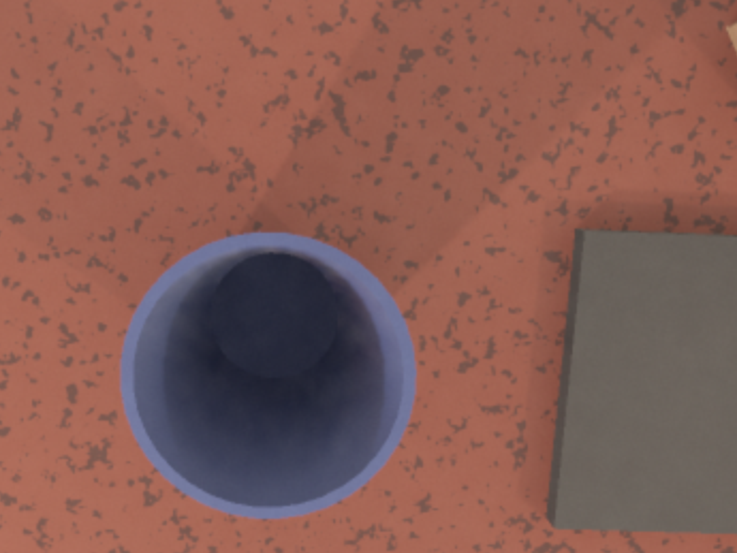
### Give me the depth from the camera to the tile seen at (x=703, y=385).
29.2 centimetres

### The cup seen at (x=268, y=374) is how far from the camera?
28.3 centimetres

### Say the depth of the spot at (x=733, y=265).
28.8 centimetres

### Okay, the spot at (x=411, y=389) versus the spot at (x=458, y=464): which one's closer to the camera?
The spot at (x=411, y=389)

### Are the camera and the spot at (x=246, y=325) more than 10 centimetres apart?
Yep

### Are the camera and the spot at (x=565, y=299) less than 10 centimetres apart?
Nope

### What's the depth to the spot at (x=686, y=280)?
28.7 centimetres

